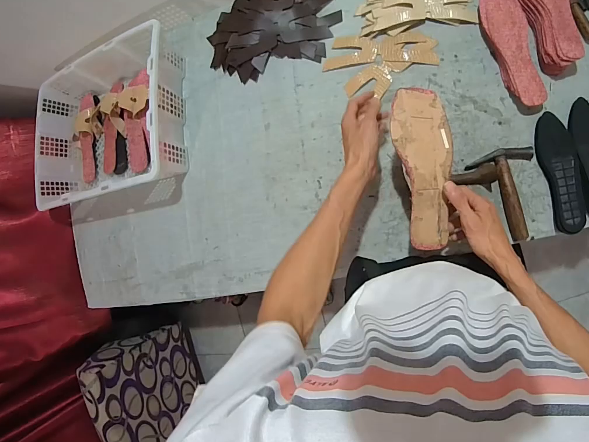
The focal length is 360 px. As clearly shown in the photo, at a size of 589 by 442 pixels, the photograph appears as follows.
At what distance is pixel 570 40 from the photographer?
463mm

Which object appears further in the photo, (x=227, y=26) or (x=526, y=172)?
(x=227, y=26)

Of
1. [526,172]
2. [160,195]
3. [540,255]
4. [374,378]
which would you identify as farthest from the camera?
[540,255]

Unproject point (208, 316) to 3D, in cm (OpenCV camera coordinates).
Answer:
(-44.6, 47.0, 172.5)

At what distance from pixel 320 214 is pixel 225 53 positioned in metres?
0.481

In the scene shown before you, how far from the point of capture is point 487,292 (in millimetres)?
388

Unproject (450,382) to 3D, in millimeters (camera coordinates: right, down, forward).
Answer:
(99, 113, 211)

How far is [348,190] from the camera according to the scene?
0.496m

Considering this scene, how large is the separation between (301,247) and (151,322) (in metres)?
1.195

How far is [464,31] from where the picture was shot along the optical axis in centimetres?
60.4

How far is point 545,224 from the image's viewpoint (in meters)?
0.573

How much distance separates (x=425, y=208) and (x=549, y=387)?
342 mm

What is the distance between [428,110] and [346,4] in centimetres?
38.9

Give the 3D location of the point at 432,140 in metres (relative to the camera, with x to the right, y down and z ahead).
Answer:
(0.191, -0.113, 0.467)

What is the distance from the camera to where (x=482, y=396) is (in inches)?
7.55

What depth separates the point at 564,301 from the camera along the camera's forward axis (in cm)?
119.4

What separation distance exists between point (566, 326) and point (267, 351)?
37.1 cm

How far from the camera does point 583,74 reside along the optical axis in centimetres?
52.4

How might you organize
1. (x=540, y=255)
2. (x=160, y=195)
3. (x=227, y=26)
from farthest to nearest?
(x=540, y=255) → (x=160, y=195) → (x=227, y=26)

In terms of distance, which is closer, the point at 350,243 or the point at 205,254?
the point at 350,243

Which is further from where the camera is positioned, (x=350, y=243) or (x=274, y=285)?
(x=350, y=243)

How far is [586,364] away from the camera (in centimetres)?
31.3

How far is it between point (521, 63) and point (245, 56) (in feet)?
1.874
